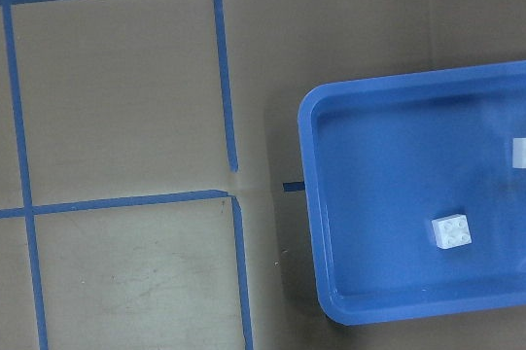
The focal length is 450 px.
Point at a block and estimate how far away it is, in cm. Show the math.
Position in the image: (451, 231)
Endpoints: (434, 235), (468, 227)
Apparent size = √((468 - 434)² + (235 - 227)²) = 35 px
Physical size ≈ 3.8 cm
Depth = focal length · physical size / apparent size = 450 · 3.8 / 35 = 48.9 cm
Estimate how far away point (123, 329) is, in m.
0.530
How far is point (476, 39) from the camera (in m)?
0.515
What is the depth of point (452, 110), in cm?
51.8
